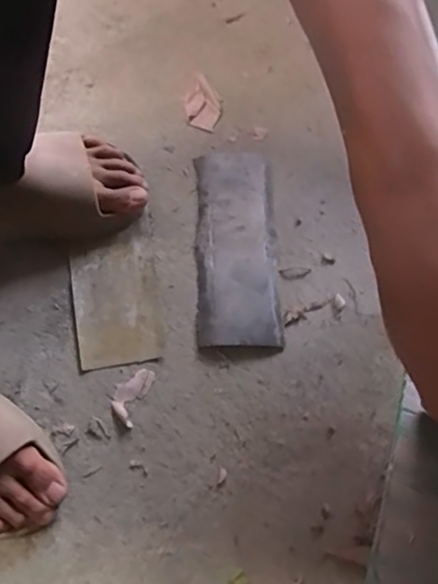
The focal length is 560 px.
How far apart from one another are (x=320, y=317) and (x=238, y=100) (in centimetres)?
29.9

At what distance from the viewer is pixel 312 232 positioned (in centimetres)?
63.9

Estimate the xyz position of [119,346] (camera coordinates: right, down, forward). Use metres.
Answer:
(-0.104, 0.057, 0.578)

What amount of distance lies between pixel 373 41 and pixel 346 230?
1.560 ft

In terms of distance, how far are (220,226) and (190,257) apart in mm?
48

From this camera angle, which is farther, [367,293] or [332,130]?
[332,130]

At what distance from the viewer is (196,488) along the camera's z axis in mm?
536

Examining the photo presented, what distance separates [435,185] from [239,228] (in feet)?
1.472

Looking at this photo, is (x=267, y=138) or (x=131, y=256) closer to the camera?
(x=131, y=256)

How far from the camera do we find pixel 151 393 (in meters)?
0.565

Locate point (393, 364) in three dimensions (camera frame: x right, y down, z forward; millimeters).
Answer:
(182, 76, 582)

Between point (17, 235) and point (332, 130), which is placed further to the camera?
point (332, 130)

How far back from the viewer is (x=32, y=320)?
58.6 cm

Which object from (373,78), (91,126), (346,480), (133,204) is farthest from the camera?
(91,126)

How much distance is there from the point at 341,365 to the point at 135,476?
238 millimetres

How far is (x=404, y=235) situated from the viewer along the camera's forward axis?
0.181 m

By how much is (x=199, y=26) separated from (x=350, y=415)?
21.00 inches

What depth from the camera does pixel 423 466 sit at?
27.2 centimetres

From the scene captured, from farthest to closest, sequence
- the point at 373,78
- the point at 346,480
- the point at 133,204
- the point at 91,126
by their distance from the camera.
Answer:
1. the point at 91,126
2. the point at 133,204
3. the point at 346,480
4. the point at 373,78

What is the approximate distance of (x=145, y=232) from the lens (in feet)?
2.054

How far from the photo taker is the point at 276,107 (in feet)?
2.282

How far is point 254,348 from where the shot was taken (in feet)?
1.916

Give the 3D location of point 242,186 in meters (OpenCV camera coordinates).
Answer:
(0.027, -0.121, 0.642)
